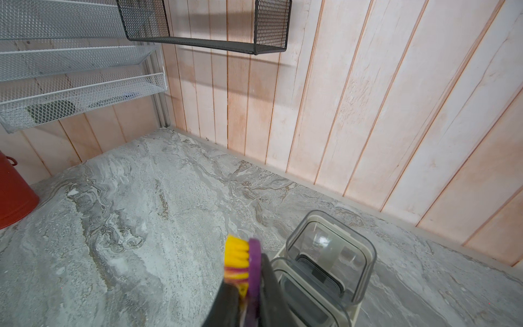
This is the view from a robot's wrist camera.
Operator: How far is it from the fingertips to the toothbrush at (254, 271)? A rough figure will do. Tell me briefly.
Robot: About 2 centimetres.
